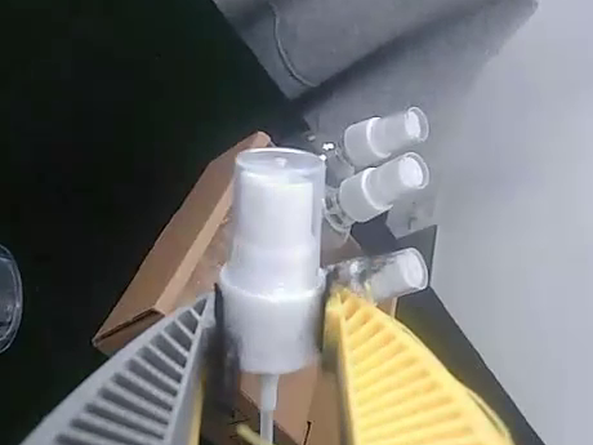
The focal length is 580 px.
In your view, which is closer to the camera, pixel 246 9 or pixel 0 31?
pixel 0 31

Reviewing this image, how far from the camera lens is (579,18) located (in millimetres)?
1290

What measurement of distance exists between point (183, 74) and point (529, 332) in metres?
0.849

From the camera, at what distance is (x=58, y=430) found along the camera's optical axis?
0.085 metres

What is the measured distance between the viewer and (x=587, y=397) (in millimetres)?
895

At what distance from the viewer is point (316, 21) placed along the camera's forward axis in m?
0.598

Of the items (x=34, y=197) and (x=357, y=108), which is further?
(x=357, y=108)

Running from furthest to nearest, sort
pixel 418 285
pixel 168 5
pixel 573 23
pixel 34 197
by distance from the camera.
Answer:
1. pixel 573 23
2. pixel 168 5
3. pixel 34 197
4. pixel 418 285

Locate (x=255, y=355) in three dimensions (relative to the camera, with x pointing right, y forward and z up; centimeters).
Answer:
(-0.8, 12.1, -2.7)

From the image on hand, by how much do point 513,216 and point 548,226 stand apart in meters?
0.094

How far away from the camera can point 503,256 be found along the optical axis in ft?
3.900

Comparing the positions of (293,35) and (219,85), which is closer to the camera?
(219,85)

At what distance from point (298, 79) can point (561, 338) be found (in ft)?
2.170

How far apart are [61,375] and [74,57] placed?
0.608ft

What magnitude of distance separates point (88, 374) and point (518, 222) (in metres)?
1.083

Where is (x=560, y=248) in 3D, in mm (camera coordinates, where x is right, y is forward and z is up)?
(491, 1088, -48)

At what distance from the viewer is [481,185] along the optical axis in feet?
4.377

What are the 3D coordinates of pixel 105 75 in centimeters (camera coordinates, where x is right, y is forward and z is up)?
(-11.7, 35.9, 9.0)

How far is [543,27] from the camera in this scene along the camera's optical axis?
135.8 cm

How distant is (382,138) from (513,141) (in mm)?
1114

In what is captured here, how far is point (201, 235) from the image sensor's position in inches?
11.47

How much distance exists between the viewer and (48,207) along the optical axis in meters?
0.291

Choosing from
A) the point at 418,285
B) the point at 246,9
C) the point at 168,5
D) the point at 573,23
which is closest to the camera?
the point at 418,285
